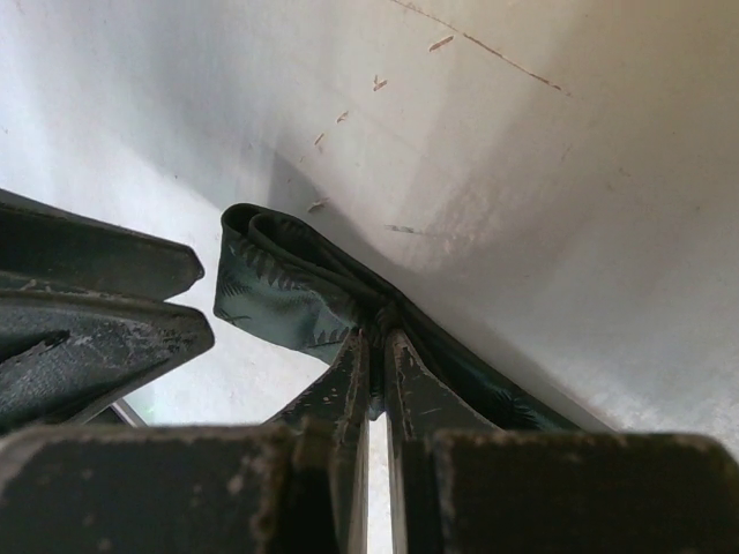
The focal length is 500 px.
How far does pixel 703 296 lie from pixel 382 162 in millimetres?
79

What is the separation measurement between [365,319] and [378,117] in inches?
2.16

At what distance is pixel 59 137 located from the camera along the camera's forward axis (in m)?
0.243

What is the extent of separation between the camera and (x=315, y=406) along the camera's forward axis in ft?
0.287

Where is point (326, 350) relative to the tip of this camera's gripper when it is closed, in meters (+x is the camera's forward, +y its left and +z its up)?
(0.004, 0.016, -0.004)

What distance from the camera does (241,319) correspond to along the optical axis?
0.530 ft

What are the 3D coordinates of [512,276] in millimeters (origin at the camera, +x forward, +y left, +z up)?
(121, -35, 0)

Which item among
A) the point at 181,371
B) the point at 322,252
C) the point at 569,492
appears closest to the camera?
the point at 569,492

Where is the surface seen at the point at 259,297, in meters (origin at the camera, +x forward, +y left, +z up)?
(0.152, 0.034, -0.006)

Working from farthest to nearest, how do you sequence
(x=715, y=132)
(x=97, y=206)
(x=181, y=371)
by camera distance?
(x=181, y=371) > (x=97, y=206) > (x=715, y=132)

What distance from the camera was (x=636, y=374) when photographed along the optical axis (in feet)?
0.365

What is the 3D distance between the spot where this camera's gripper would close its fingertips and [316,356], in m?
0.022

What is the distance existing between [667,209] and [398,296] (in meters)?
0.073

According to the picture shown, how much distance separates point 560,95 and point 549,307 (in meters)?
0.048

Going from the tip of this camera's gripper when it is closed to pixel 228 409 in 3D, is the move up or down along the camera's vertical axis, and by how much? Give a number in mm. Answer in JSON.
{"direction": "down", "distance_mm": 49}

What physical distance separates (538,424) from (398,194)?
70 millimetres

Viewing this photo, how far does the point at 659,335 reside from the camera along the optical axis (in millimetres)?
105

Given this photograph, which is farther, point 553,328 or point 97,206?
point 97,206

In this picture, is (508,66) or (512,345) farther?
(512,345)

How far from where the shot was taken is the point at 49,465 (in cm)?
3.3

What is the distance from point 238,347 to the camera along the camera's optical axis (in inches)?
8.67

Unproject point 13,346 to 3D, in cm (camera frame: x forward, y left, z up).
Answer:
(11.8, 8.4, -1.7)

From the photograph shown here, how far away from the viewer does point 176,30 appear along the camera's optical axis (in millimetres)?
160

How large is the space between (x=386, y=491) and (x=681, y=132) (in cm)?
16.1

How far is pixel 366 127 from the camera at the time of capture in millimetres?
130

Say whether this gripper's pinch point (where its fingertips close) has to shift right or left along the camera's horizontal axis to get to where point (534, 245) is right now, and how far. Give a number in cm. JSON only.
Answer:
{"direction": "right", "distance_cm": 3.5}
